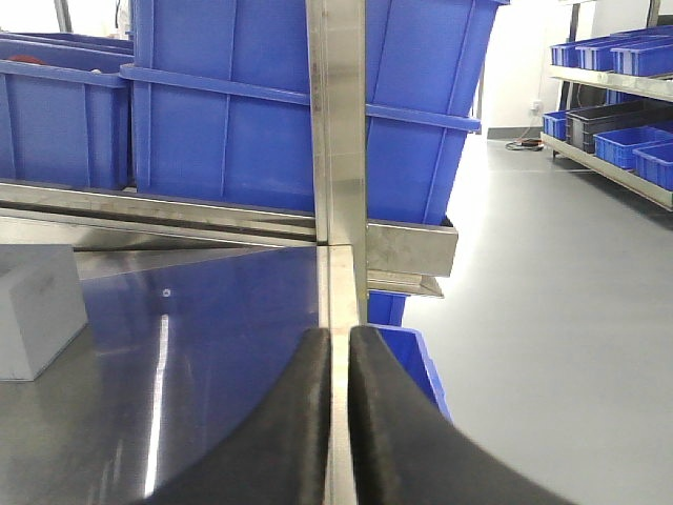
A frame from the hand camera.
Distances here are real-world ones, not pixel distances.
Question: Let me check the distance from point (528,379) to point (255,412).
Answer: 174.6 cm

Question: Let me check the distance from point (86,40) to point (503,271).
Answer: 192.3 cm

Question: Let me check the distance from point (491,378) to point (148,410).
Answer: 148.2 cm

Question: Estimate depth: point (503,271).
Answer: 240.5 cm

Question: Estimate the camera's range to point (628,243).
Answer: 268.6 cm

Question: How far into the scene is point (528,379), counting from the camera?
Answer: 165.5 cm

